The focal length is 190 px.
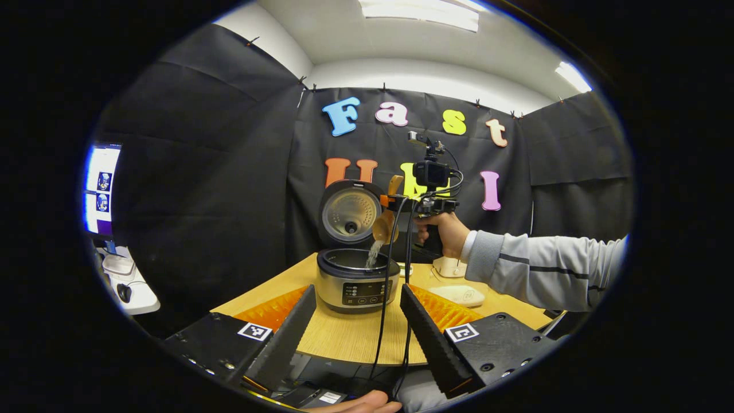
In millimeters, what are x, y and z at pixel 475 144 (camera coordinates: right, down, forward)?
(780, -526, 1074)

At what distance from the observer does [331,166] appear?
109.6 cm

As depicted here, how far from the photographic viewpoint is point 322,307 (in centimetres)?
42.9

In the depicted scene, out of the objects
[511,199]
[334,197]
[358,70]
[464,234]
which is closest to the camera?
[464,234]

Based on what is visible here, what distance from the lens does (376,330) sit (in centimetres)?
34.3

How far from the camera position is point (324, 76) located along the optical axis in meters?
1.207

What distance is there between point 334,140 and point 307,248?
0.809m

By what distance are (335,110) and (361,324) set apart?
4.436 ft

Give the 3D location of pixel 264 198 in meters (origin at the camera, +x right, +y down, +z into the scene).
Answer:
(-0.576, -0.066, 0.906)

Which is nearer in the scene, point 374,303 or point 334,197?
point 374,303

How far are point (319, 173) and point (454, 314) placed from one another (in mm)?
1111

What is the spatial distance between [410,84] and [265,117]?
1.189m

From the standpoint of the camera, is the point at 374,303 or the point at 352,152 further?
the point at 352,152

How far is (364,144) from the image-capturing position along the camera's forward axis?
1.113m

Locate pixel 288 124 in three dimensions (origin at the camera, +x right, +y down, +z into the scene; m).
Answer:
(-0.519, -0.625, 1.004)

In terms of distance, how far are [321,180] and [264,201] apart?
14.64 inches

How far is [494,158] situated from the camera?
1.051 metres

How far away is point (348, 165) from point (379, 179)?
22.1cm

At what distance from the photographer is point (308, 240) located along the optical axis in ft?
3.596

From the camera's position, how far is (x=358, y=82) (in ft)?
3.911

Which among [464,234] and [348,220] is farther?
[348,220]

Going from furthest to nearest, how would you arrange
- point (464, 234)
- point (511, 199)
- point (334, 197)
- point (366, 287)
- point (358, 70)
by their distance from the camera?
point (358, 70), point (511, 199), point (334, 197), point (366, 287), point (464, 234)

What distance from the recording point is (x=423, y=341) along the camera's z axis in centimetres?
7.7
